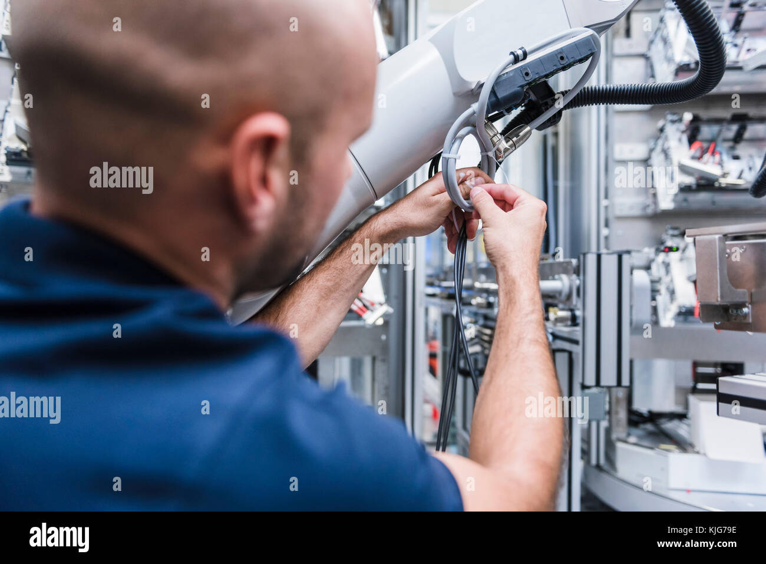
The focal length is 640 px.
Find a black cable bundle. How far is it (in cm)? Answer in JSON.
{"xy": [454, 349], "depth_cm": 82.9}
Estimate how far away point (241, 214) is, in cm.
46.7
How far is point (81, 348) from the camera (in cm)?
44.3
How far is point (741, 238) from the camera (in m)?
0.83
